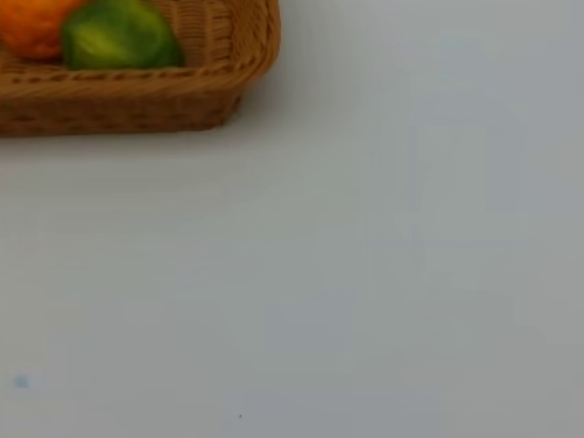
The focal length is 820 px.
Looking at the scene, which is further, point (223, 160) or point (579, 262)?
point (223, 160)

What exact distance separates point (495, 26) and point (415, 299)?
26.0cm

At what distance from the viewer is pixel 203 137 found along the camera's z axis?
54.0cm

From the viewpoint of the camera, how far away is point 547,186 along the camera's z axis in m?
0.507

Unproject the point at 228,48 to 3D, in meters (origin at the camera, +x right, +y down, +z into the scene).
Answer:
(-0.046, -0.122, 0.586)

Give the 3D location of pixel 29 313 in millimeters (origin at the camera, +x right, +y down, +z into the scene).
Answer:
(-144, 52, 449)

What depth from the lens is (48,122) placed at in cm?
51.8

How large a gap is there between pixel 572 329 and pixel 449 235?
0.084 meters

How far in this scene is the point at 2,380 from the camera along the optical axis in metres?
0.422

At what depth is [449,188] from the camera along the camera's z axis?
0.507 meters

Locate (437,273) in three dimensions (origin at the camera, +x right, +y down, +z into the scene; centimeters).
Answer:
(8.1, 3.0, 46.4)

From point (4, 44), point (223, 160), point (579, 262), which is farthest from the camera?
point (4, 44)

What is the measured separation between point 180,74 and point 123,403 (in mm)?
191

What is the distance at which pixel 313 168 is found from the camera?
1.705ft

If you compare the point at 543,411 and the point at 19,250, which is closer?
the point at 543,411

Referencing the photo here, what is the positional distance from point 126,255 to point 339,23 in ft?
0.848

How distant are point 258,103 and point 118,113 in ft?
0.329

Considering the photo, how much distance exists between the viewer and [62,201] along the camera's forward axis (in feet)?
1.653

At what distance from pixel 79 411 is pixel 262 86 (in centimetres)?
26.3

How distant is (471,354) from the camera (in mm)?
431

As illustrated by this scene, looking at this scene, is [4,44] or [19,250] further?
[4,44]

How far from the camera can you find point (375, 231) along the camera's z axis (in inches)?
19.08

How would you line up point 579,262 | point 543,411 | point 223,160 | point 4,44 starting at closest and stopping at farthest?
1. point 543,411
2. point 579,262
3. point 223,160
4. point 4,44
